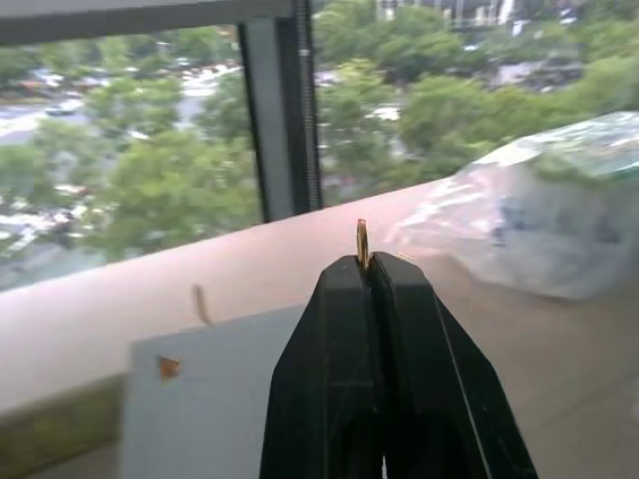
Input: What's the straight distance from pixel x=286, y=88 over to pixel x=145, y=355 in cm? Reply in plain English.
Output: Straight line: 72.9 cm.
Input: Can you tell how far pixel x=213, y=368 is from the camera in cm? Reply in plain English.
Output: 18.7 cm from the camera.
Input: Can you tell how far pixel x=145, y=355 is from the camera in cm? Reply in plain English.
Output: Approximately 19.7 cm.
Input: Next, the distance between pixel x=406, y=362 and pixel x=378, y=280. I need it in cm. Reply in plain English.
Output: Straight line: 2.3 cm.
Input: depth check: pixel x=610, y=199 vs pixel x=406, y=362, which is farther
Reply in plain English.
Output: Pixel x=610, y=199 is further.
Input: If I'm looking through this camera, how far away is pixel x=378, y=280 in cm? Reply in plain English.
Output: About 8.4 cm.
